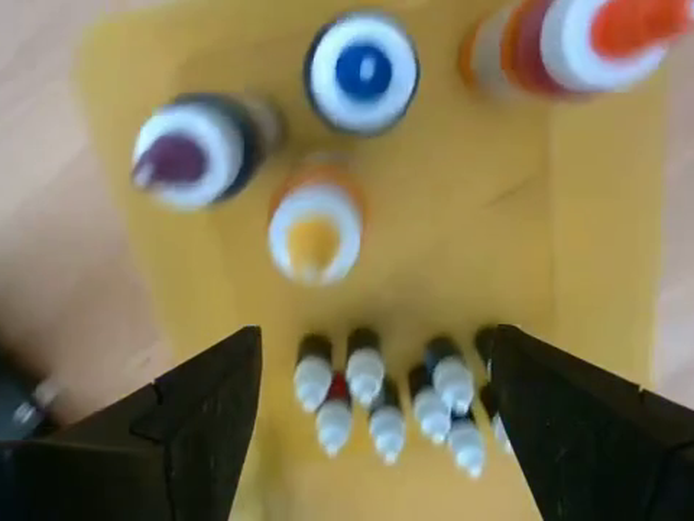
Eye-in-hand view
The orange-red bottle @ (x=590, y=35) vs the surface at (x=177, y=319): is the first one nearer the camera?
yep
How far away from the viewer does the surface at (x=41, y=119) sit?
21.0 centimetres
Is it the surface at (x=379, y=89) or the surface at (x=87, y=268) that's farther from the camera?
the surface at (x=87, y=268)
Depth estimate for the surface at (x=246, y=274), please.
23.8 centimetres
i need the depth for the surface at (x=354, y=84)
12.0 centimetres
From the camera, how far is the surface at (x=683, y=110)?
21.8 centimetres
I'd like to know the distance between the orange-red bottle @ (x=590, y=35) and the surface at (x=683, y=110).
13.3 centimetres
